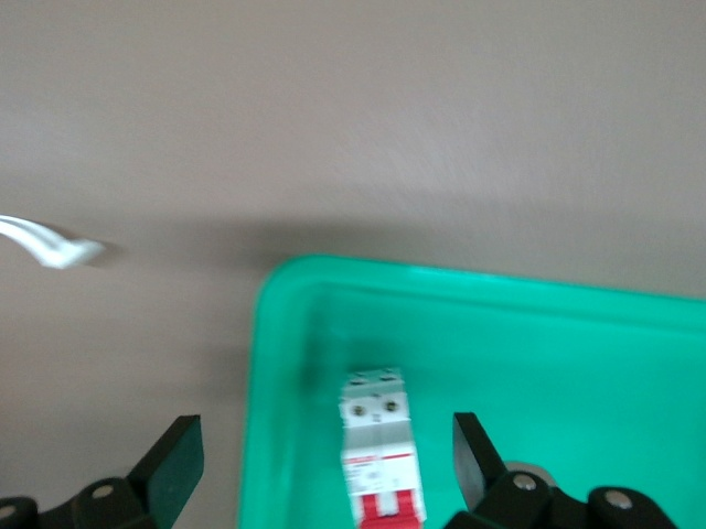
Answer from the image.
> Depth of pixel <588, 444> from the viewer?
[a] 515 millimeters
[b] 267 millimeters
[b] 267 millimeters
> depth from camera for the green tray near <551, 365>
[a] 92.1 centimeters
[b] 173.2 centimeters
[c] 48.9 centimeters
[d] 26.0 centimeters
[d] 26.0 centimeters
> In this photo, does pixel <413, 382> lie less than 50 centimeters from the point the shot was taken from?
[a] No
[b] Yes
[b] Yes
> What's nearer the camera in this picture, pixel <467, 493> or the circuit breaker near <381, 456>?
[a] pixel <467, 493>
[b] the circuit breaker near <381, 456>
[a] pixel <467, 493>
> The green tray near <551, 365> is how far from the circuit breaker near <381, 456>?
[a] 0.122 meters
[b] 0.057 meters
[a] 0.122 meters
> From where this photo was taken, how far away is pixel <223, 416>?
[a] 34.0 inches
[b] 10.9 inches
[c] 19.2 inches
[b] 10.9 inches
